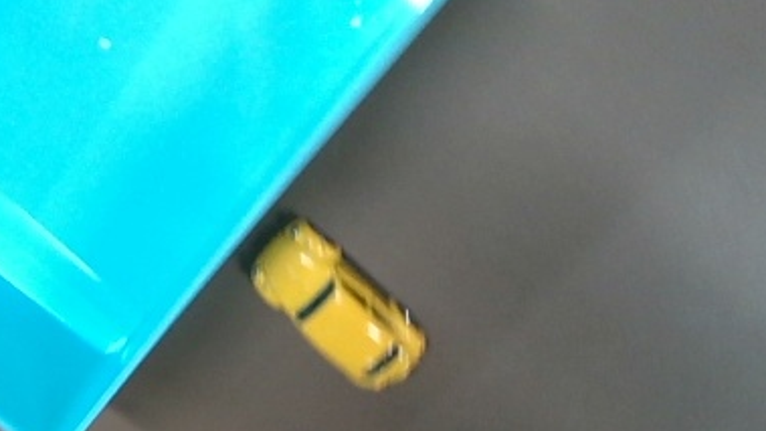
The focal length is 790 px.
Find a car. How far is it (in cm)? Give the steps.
Position in the image: (342, 306)
Edges: (267, 242), (409, 375)
Span in the image = √((409 − 267)² + (375 − 242)²) = 195 px
Real span ≈ 10.9 cm
Distance from the camera = focal length × real span ÷ span in the image = 790 × 10.9 ÷ 195 = 44.2 cm
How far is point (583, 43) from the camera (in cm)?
38.8
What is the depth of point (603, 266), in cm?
42.4
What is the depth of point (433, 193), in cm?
42.5
